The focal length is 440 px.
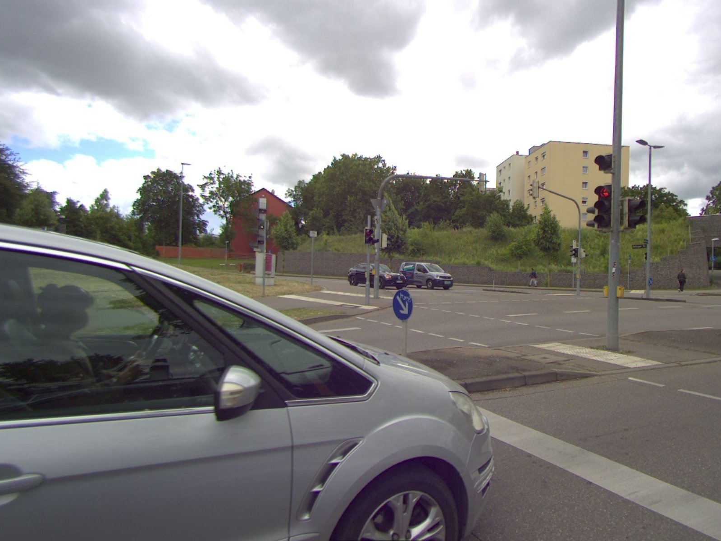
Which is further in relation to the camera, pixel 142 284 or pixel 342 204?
pixel 342 204

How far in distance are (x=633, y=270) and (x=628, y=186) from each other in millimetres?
39453

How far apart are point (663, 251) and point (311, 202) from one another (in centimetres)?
5468

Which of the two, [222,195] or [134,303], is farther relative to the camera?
[222,195]

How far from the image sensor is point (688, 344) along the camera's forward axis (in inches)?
340

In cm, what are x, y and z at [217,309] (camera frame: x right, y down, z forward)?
(-52, 14, 165)

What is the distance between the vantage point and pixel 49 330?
7.60 feet

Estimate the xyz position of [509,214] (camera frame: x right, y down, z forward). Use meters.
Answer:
(22.00, -7.86, 64.03)

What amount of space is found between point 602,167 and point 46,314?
29.6ft

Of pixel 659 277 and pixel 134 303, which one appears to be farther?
pixel 659 277

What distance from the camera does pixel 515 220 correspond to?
62.8 m

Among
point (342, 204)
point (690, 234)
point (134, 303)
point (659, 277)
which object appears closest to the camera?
point (134, 303)

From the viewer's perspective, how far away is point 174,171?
7983 centimetres

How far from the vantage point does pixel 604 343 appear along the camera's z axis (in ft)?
27.5

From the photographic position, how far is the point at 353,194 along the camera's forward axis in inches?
2735

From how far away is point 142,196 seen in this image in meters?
75.3

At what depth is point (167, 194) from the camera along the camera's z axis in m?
78.2

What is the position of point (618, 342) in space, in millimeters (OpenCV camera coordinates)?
(5317, 1422, 8806)

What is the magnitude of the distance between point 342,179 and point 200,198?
25839 millimetres

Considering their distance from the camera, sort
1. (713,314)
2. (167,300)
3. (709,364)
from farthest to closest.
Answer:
(713,314) → (709,364) → (167,300)

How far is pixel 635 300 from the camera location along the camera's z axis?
19560mm

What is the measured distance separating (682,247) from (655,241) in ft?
11.9

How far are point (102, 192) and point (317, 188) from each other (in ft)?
123
